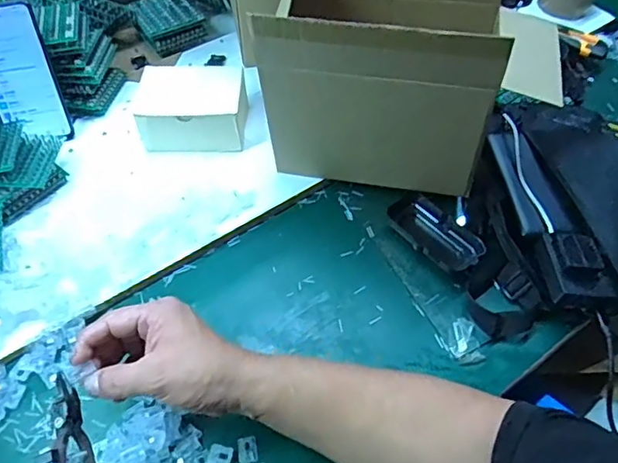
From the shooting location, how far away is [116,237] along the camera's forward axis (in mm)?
554

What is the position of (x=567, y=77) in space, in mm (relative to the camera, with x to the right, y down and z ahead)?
(365, -218, 749)

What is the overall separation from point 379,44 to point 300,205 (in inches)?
9.36

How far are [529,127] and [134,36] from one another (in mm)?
577

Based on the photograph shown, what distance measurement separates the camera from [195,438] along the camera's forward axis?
0.49m

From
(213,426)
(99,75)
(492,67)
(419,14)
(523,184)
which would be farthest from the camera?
(99,75)

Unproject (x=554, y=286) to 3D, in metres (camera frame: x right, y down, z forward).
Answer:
(0.245, 0.055, 0.541)

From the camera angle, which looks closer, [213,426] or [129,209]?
[213,426]

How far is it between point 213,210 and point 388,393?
280 mm

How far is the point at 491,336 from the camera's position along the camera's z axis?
545 mm

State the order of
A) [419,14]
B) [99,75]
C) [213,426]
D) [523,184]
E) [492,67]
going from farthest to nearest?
1. [99,75]
2. [523,184]
3. [419,14]
4. [213,426]
5. [492,67]

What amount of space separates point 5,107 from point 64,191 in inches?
4.94

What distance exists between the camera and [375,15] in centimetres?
56.9

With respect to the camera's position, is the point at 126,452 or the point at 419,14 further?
the point at 419,14

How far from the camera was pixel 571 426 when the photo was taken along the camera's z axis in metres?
0.40

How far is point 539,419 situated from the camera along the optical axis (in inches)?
16.04

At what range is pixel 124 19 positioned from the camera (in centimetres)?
74.4

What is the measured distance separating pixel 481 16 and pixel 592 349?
14.79 inches

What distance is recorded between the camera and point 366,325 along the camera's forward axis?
0.55m

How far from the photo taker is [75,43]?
0.64 meters

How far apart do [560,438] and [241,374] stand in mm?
236

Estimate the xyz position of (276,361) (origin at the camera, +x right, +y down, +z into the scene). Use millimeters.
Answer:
(-26, 103, 438)

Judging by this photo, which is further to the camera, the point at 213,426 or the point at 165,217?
the point at 165,217
